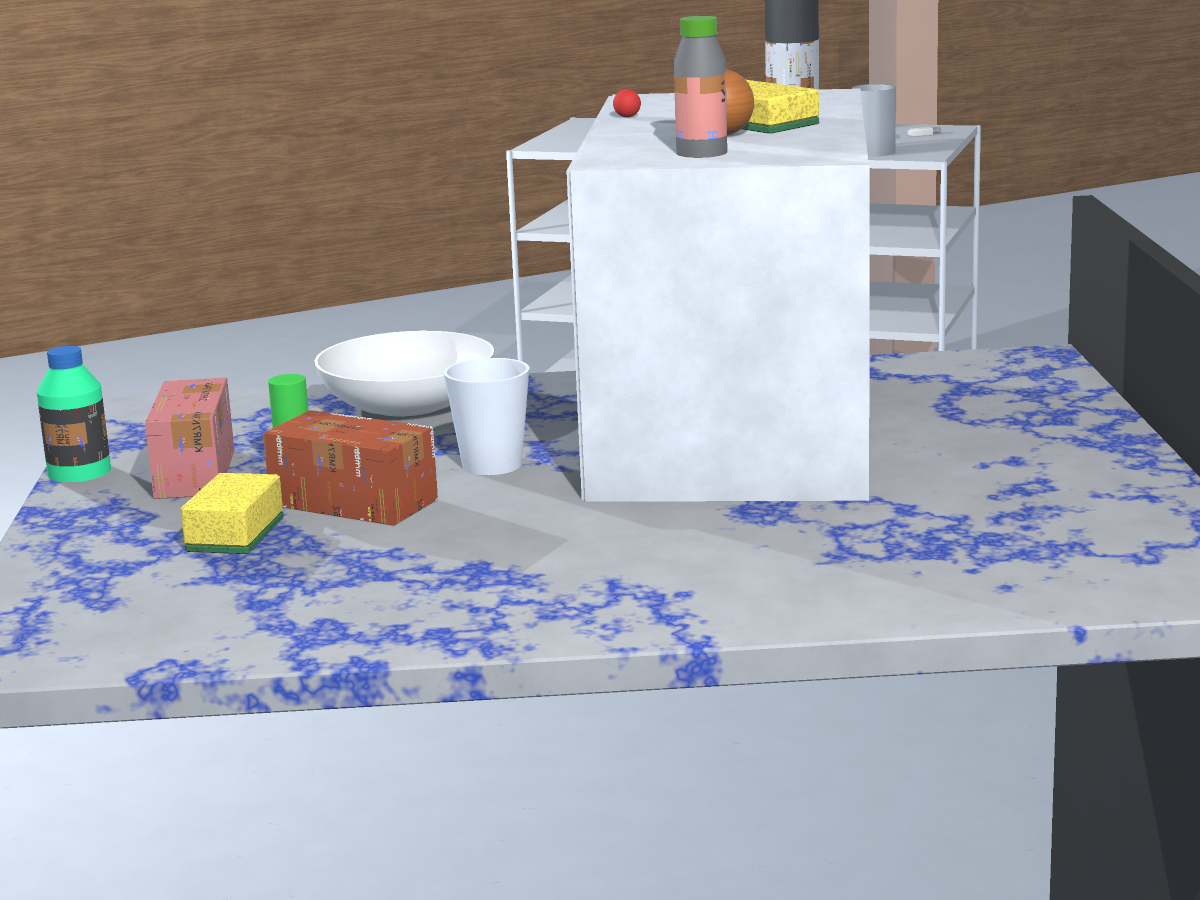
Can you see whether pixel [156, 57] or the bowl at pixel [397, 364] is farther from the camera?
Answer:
Pixel [156, 57], it's more distant.
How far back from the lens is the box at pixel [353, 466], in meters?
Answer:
Its depth is about 1.7 m.
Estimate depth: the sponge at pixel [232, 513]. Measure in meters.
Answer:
1.7 m from the camera.
